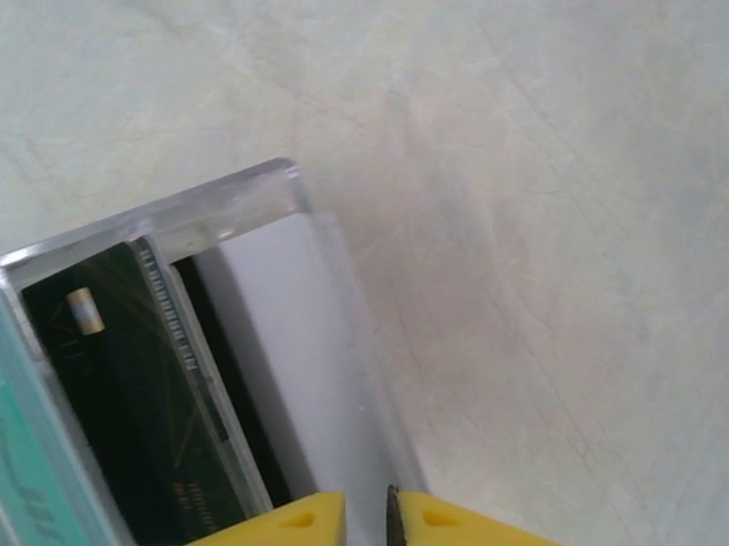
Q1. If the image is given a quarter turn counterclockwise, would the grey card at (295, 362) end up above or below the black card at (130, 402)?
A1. above

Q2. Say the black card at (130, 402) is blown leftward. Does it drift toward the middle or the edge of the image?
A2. the edge

